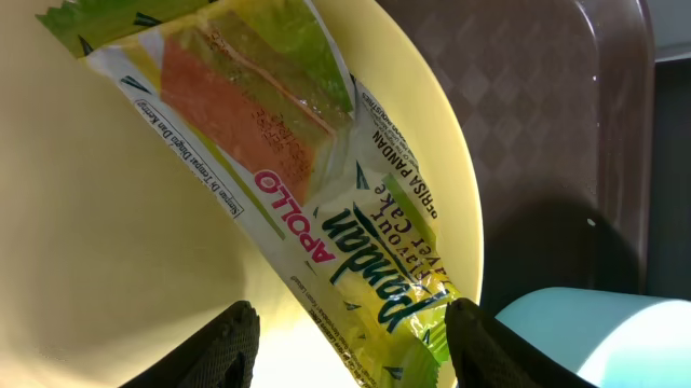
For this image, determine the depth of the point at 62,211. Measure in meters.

~0.090 meters

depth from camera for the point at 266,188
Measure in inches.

~3.7 inches

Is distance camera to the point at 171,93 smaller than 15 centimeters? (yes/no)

yes

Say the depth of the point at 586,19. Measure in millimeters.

~157 millimeters

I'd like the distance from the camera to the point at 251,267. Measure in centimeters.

~11.0 centimeters

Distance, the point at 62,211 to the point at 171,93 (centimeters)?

~4.3 centimeters

